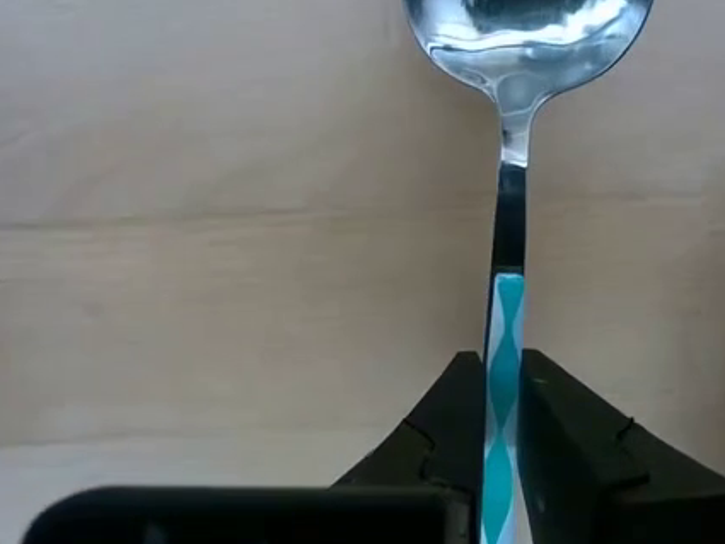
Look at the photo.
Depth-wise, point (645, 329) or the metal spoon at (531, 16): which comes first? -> metal spoon at (531, 16)
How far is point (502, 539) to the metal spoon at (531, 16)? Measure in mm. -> 91
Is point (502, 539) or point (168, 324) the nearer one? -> point (502, 539)
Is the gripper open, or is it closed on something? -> The gripper is closed on the handle of a spoon.
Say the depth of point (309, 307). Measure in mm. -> 116
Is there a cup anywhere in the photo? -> No, there is no cup in the photo.
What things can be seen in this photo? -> A spoon, black gripper fingers and a light wooden surface.
